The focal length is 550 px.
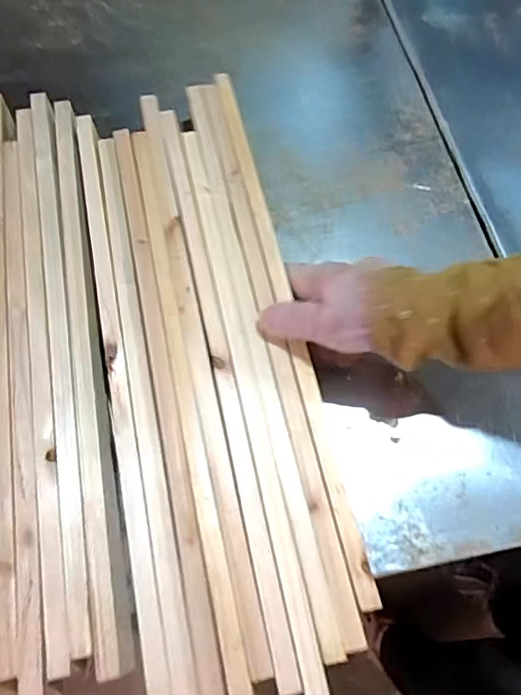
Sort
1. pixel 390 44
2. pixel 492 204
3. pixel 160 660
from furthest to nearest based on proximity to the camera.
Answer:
pixel 390 44
pixel 492 204
pixel 160 660

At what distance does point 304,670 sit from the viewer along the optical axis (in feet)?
1.098

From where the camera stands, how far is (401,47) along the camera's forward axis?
2.024 ft

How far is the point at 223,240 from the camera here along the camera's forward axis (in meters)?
0.466

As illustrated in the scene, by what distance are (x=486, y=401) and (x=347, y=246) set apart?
7.28 inches

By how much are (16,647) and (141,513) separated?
105 millimetres

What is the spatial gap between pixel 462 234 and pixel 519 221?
0.067 metres

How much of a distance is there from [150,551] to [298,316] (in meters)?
0.193

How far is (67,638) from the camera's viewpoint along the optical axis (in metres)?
0.340

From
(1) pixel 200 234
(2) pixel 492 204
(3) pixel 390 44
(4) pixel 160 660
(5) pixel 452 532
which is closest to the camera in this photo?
(4) pixel 160 660

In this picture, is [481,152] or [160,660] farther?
[481,152]

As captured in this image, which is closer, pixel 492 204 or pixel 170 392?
pixel 170 392

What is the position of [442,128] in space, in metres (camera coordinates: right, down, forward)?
(0.189, -0.228, 0.569)

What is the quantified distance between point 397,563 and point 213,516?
0.458 feet

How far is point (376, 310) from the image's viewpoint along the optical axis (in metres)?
0.372

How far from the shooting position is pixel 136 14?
65.5 cm

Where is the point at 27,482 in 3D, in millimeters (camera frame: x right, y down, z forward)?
(-162, 94, 381)

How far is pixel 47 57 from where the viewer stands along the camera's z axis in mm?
601

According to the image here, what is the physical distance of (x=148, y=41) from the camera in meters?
0.621

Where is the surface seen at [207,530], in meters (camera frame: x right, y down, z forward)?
(-0.036, 0.125, 0.373)

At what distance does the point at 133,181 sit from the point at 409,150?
0.277 meters

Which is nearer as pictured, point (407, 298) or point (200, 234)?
point (407, 298)

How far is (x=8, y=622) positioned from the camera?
0.342 meters
